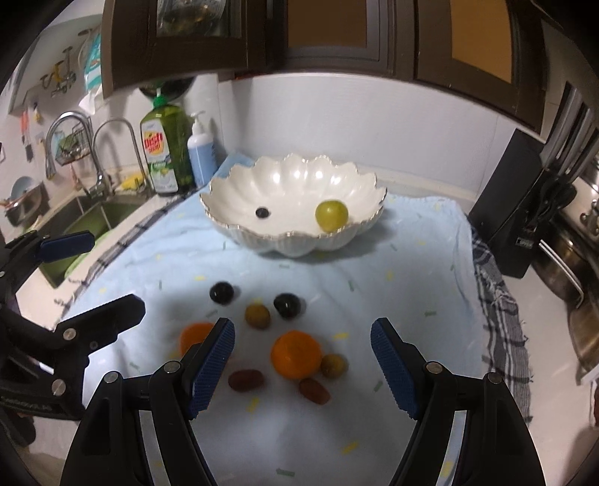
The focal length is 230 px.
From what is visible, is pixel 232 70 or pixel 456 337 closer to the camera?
pixel 456 337

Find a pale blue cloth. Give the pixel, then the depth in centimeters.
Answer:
[393, 299], 25.2 centimeters

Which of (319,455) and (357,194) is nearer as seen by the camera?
(319,455)

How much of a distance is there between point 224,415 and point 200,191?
1.455 ft

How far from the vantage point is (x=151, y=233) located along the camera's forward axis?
1.167ft

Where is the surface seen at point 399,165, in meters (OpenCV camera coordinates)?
(0.196, -0.187, 0.412)

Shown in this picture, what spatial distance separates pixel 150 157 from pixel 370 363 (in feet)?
1.859

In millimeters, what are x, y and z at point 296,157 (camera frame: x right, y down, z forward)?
(-13, -204, 441)

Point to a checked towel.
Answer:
[502,310]

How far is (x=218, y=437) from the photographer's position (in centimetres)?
14.0

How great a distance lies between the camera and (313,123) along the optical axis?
0.404 metres

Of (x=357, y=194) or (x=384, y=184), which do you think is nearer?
(x=357, y=194)

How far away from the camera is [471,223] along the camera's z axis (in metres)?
0.376

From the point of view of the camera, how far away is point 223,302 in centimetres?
24.6

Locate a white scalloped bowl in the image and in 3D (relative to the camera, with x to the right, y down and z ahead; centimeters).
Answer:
(292, 187), at (-2.0, -13.8, 44.1)

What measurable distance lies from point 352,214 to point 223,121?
1.195ft

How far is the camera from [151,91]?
1.183 feet

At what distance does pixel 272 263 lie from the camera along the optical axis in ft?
0.987

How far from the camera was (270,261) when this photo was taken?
0.997 ft

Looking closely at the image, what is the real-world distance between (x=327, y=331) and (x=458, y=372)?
14.8cm
